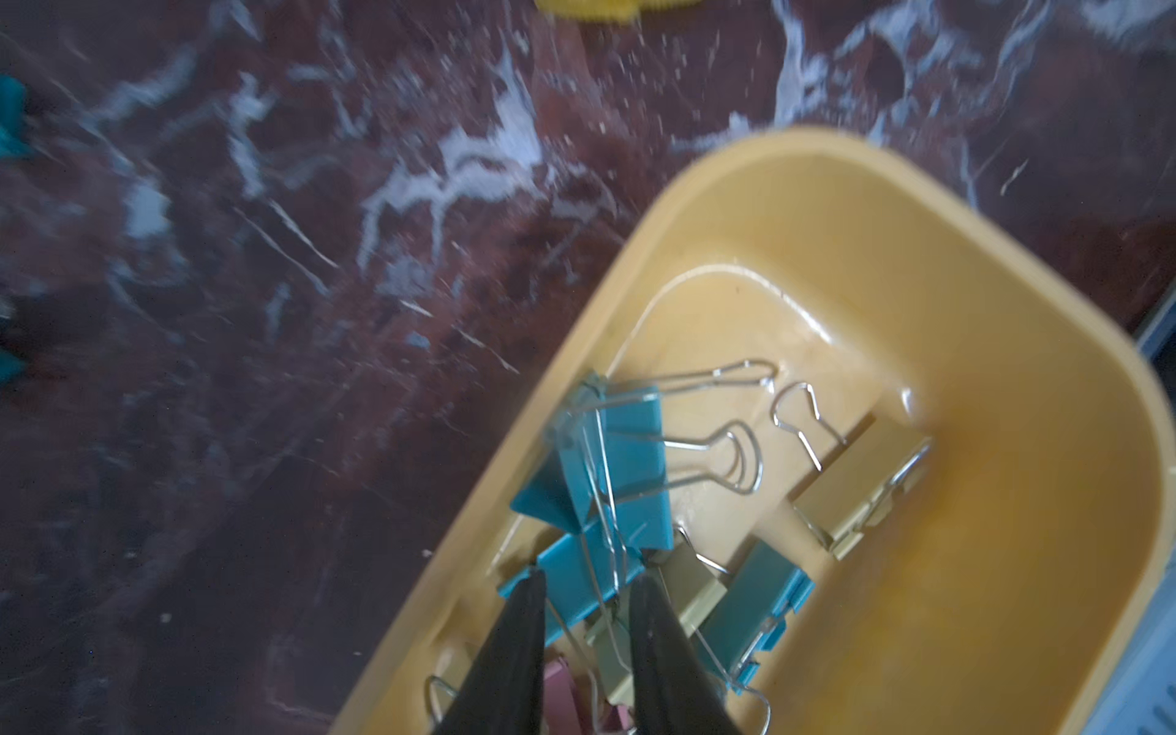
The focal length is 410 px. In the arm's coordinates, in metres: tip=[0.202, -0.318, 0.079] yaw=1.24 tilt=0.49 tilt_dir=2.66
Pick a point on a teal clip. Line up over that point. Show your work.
Teal clip: at (745, 626)
Spot straight below the gripper: (575, 530)
Offset right in the image ≈ 0.059 m
Offset up in the image ≈ -0.035 m
Image right, in the arm's axes = (cos(yaw), sin(yaw)) = (cos(1.24), sin(1.24)) = (0.325, 0.946)
Image up, in the arm's axes = (-sin(yaw), cos(yaw)) = (-0.946, 0.325)
Move = offset right · image right + offset up · image up = 0.059 · (0.325, 0.946) + (-0.035) · (-0.946, 0.325) = (0.052, 0.044) m
Goal = tip + move = (0.202, -0.318) + (0.052, 0.044) = (0.254, -0.274) m
Distance to move = √(0.052² + 0.044²) = 0.068 m
Lined up before moving (within 0.02 m)? 0.068 ≥ 0.02, so no
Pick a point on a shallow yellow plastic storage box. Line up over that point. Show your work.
Shallow yellow plastic storage box: at (806, 256)
Spot straight below the gripper: (575, 530)
Offset right in the image ≈ 0.082 m
Offset up in the image ≈ 0.087 m
Image right, in the arm's axes = (cos(yaw), sin(yaw)) = (cos(1.24), sin(1.24)) = (0.325, 0.946)
Image up, in the arm's axes = (-sin(yaw), cos(yaw)) = (-0.946, 0.325)
Move = offset right · image right + offset up · image up = 0.082 · (0.325, 0.946) + 0.087 · (-0.946, 0.325) = (-0.056, 0.106) m
Goal = tip + move = (0.202, -0.318) + (-0.056, 0.106) = (0.146, -0.212) m
Distance to move = √((-0.056)² + 0.106²) = 0.120 m
Lined up before moving (within 0.02 m)? 0.120 ≥ 0.02, so no
